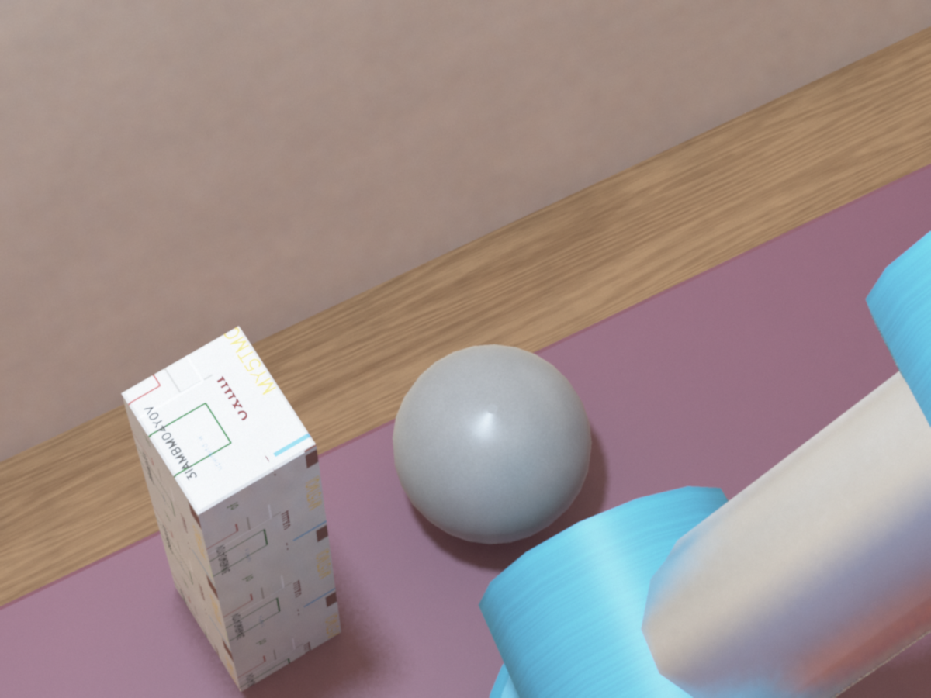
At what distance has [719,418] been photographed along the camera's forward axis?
3.830ft

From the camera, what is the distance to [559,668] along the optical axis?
100.3 centimetres

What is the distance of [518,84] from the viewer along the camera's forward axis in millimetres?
1812

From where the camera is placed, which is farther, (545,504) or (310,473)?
(545,504)

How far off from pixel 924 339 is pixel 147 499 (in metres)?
1.062

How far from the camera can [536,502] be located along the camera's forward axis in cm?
110.5

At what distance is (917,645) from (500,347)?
17.4 centimetres

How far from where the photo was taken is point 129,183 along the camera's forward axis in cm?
168.9

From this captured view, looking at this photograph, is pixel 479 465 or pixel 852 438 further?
pixel 479 465

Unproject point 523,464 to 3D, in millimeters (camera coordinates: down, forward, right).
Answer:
(38, 1097, 19)

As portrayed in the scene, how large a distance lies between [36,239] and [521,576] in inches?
28.77

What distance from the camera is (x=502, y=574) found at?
40.13 inches

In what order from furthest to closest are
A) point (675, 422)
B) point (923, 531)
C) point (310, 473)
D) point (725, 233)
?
point (725, 233) > point (675, 422) > point (310, 473) > point (923, 531)

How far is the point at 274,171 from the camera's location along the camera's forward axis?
176.0 cm

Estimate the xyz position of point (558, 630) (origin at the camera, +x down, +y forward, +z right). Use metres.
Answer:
(0.084, 1.003, 0.028)

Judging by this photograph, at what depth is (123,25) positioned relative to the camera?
1543 millimetres

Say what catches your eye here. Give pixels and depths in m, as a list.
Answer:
- box (237, 506): 0.973 m

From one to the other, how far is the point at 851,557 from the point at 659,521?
0.085 meters
